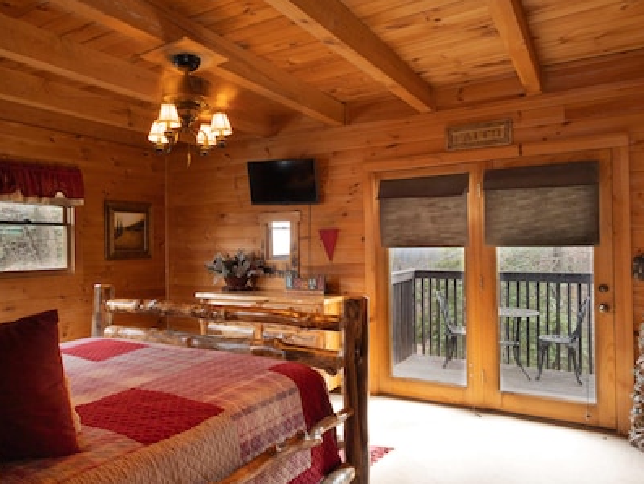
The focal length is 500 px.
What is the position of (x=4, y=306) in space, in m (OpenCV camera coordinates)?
(-2.66, 0.54, 4.09)

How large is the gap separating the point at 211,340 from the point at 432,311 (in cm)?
213

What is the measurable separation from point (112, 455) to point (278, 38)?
93.9 inches

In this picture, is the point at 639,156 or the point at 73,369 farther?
the point at 639,156

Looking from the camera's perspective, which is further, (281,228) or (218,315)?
(281,228)

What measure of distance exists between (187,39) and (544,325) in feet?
10.4

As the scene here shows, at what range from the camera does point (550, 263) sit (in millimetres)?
3722

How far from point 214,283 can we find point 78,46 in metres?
2.89

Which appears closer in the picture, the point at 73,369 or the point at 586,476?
the point at 73,369

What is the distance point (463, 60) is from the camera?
3.42 meters

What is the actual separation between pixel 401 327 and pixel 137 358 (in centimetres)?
251

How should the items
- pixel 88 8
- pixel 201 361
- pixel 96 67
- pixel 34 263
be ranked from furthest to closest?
pixel 34 263 → pixel 96 67 → pixel 201 361 → pixel 88 8

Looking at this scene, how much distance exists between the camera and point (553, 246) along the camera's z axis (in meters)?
3.61

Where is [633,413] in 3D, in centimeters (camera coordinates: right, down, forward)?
(200, 111, 327)

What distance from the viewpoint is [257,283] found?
489cm

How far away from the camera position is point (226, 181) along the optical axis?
5154 millimetres

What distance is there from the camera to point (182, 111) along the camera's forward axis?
2.71 metres

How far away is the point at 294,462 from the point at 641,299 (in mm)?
2657

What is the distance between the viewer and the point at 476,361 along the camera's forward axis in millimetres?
3957

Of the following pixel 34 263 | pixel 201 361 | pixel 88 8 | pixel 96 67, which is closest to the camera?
pixel 88 8

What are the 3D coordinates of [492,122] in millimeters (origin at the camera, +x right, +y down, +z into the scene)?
(1284, -903, 3816)

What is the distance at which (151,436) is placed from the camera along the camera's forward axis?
5.27ft

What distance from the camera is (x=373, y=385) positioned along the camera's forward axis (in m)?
4.35
